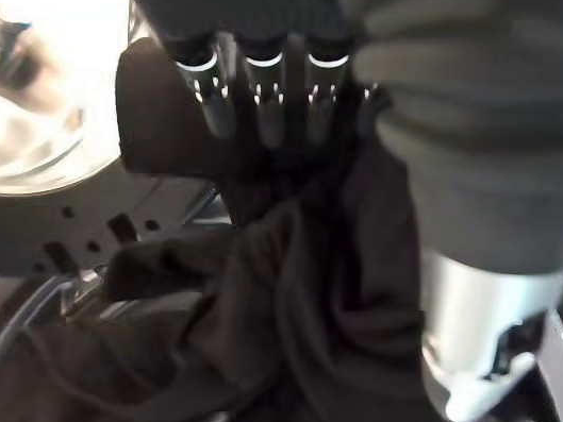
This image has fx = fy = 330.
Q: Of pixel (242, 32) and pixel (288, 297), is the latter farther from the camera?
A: Yes.
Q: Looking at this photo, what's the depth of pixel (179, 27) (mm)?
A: Around 69 millimeters.
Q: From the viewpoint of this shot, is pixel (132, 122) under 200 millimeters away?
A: Yes.
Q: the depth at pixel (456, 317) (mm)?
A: Around 75 millimeters.
